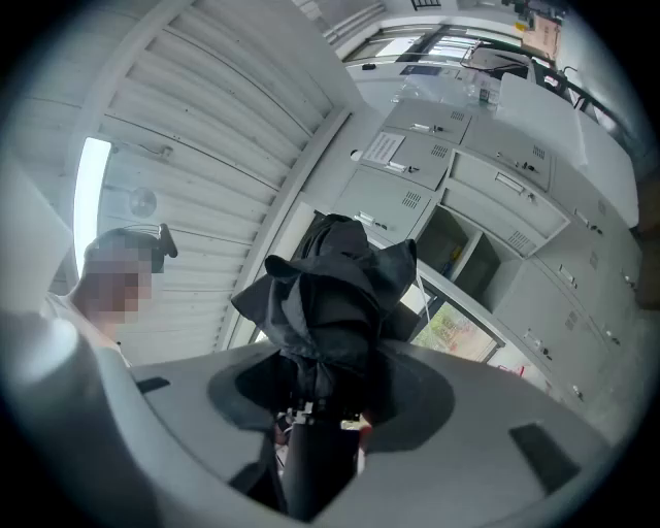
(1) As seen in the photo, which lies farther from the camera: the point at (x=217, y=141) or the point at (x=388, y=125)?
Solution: The point at (x=217, y=141) sits farther back.
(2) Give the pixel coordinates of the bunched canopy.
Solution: (x=335, y=305)
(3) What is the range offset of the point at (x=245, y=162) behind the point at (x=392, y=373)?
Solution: Roughly 115.1 centimeters farther from the camera.
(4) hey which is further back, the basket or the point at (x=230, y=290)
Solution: I can't see the basket here.
